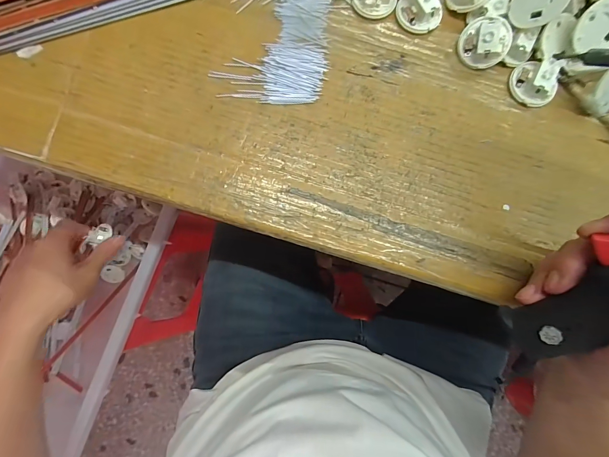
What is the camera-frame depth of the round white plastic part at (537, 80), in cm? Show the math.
Edge pixels: (507, 82), (558, 82)
Real span across the view ≈ 4.1 cm
Span in pixels = 558 − 507 = 51 px
Focal length ≈ 310 px
Distance from the camera = focal length × real span / span in pixels = 310 × 4.1 / 51 = 24.9 cm
